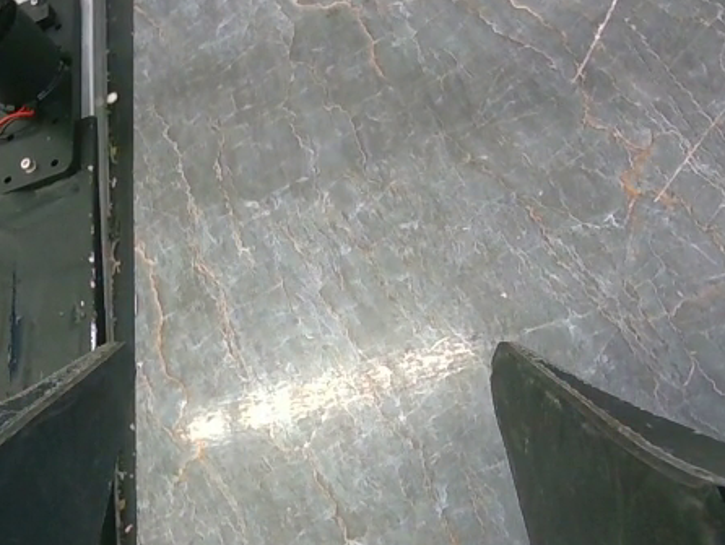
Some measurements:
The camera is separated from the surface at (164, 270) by 40 cm.
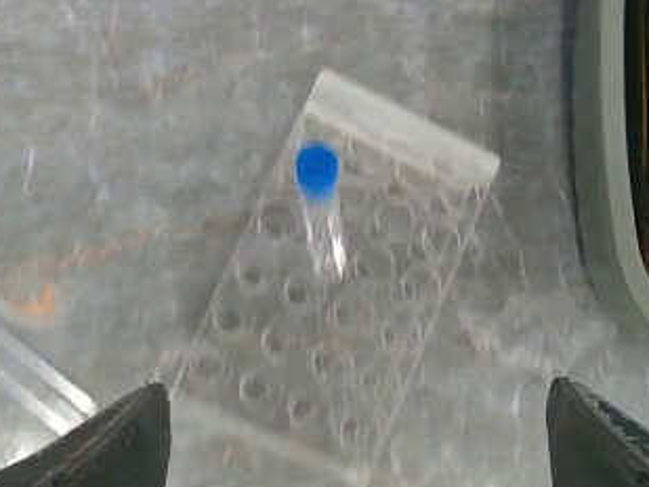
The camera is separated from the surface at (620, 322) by 33 cm.
